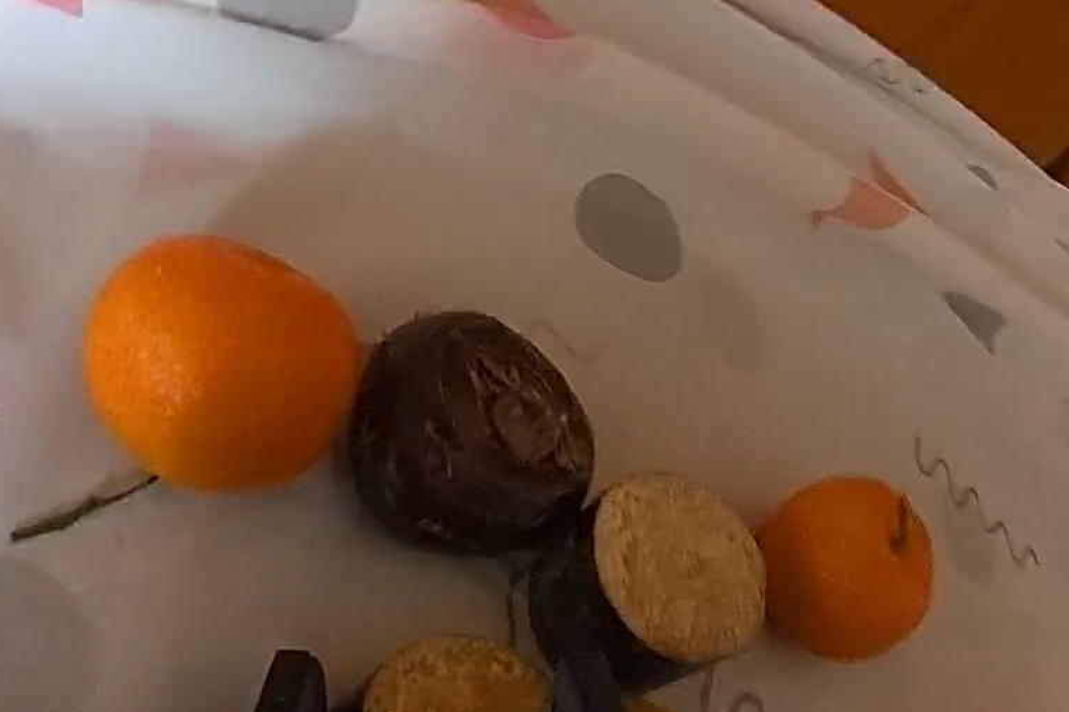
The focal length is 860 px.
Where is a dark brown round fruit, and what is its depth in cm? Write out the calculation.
Position in the image: (468, 437)
Edge pixels: (449, 552), (495, 319)
Size in the image = √((495 − 449)² + (552 − 319)²) = 237 px
Physical size ≈ 4.1 cm
Depth = focal length × physical size / size in the image = 860 × 4.1 / 237 = 14.9 cm
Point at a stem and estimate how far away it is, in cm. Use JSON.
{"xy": [87, 508], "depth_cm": 12.5}
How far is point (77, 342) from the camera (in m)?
0.136
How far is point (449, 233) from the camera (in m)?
0.181
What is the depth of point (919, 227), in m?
0.221
